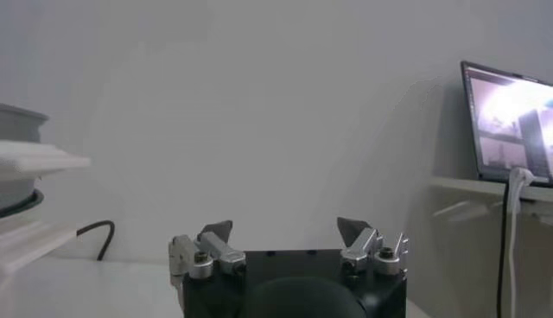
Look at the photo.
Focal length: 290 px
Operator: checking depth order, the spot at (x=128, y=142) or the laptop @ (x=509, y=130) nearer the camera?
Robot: the spot at (x=128, y=142)
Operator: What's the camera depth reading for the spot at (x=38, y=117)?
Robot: 22.7 centimetres
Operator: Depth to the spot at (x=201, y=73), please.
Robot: 50.4 centimetres
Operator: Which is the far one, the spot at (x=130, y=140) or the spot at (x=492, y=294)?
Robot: the spot at (x=492, y=294)
